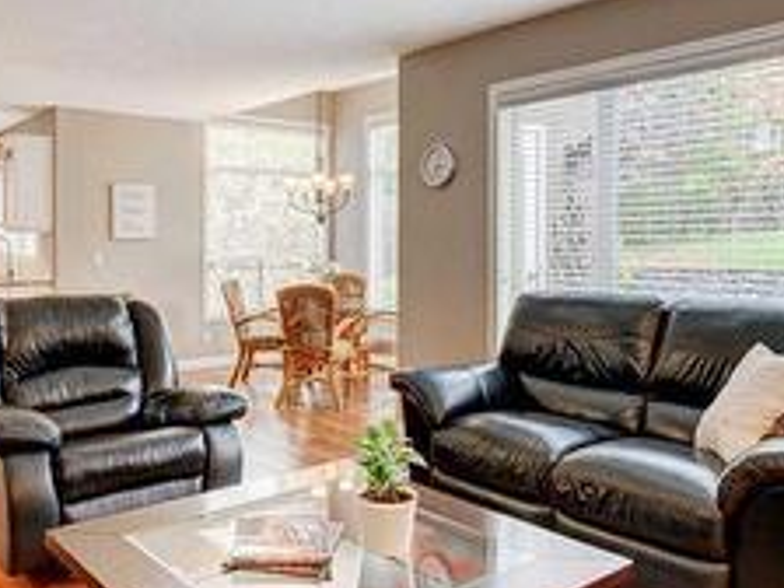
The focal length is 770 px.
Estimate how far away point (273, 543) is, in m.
1.933
